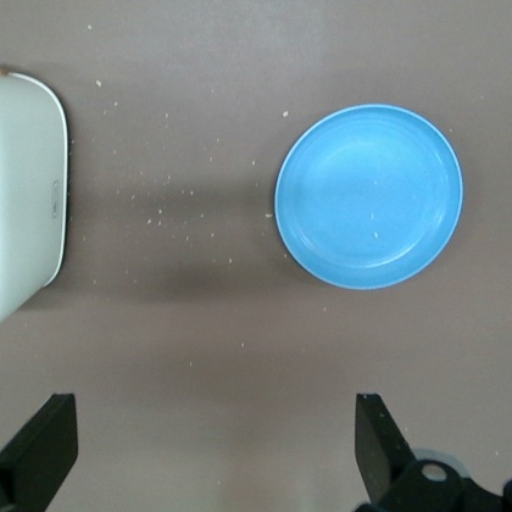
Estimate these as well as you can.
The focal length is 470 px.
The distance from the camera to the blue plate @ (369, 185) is 51.2 centimetres.
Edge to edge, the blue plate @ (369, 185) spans 19.8 centimetres.
